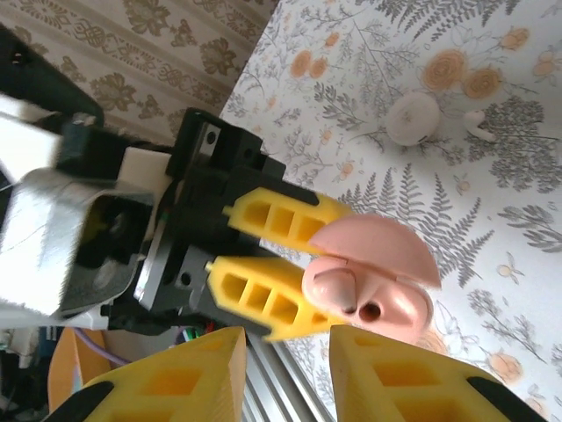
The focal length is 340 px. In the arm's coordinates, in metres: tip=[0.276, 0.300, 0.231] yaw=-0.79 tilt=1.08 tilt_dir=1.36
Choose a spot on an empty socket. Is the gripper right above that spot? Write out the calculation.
Empty socket: at (368, 309)
Going straight down, the gripper lands at: (511, 342)
Offset right in the picture: about 0.000 m
Offset up in the picture: about 0.011 m
Picture right, in the arm's axes = (cos(yaw), sin(yaw)) = (cos(-0.79), sin(-0.79)) = (0.704, -0.710)
Picture up, in the arm's axes = (-sin(yaw), cos(yaw)) = (0.710, 0.704)
Move = offset right * picture right + offset up * picture up = 0.000 * (0.704, -0.710) + 0.011 * (0.710, 0.704) = (0.008, 0.008) m
New position = tip + move = (0.276, 0.300) + (0.008, 0.008) = (0.284, 0.308) m
Length of the move = sqrt(0.008^2 + 0.008^2) = 0.011 m
Lined up (within 0.02 m)? 0.011 < 0.02, so yes
